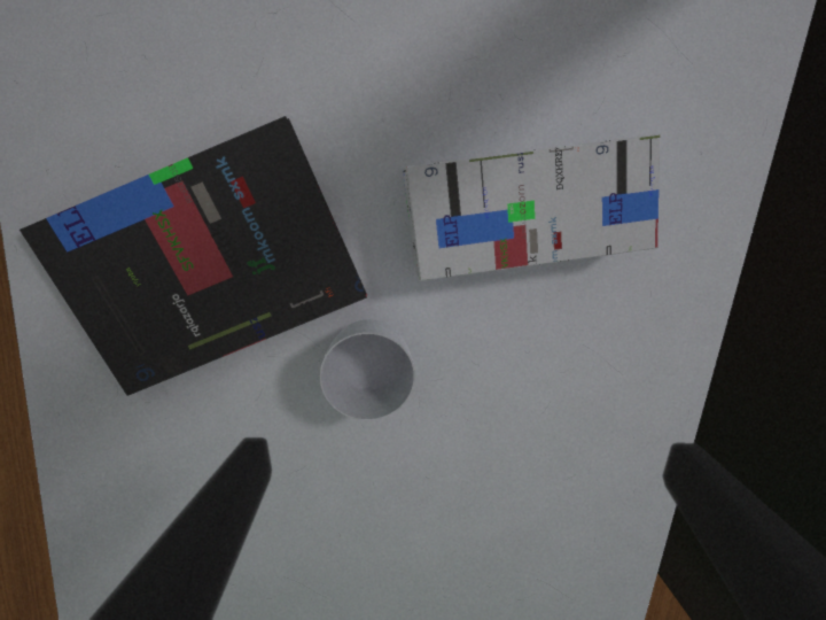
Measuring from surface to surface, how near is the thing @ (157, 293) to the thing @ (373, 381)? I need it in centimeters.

1.5 cm

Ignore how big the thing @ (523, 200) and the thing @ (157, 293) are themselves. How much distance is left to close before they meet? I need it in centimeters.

4.4 cm

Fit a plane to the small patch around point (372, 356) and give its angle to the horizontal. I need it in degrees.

0°

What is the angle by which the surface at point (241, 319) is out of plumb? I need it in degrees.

90°

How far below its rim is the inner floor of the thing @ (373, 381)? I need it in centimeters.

4.4 cm

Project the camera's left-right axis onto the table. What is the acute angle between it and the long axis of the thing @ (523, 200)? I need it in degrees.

7°

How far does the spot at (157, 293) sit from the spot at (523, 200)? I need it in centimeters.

28.0 cm

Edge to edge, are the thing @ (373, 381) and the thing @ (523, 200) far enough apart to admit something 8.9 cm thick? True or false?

False

